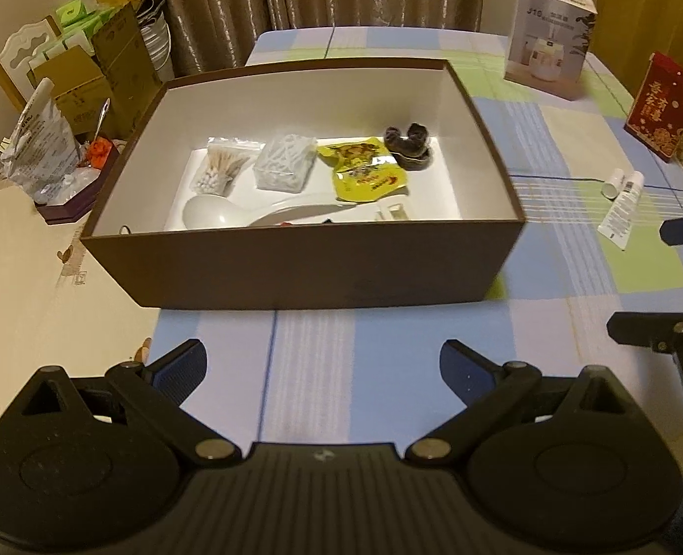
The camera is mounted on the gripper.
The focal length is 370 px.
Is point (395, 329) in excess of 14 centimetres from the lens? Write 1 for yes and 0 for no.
1
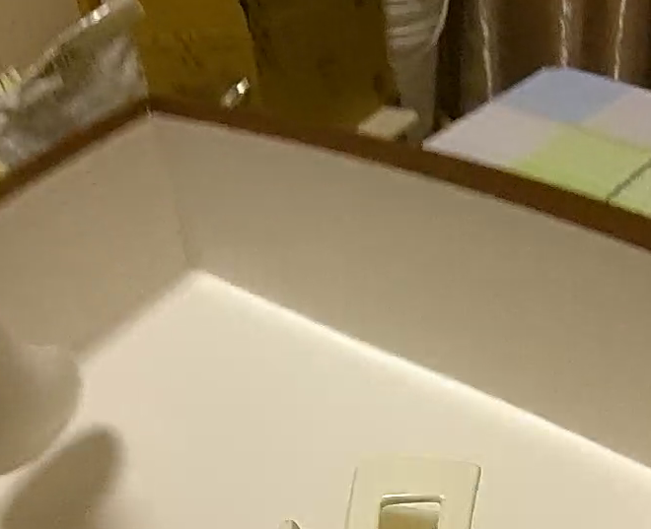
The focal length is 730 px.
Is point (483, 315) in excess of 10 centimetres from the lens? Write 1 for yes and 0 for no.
1
